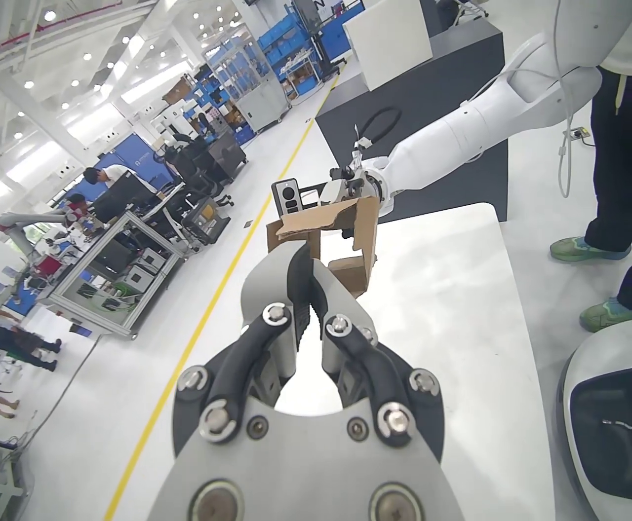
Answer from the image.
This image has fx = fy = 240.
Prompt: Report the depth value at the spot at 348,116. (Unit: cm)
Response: Approximately 102.7 centimetres.

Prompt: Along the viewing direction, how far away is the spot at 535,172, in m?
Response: 1.323 metres, roughly.

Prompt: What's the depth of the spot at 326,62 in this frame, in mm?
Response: Approximately 5873 millimetres.

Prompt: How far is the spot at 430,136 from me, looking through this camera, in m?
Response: Around 0.400 metres.

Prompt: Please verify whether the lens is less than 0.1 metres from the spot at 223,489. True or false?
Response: true

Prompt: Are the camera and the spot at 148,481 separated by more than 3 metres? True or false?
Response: false

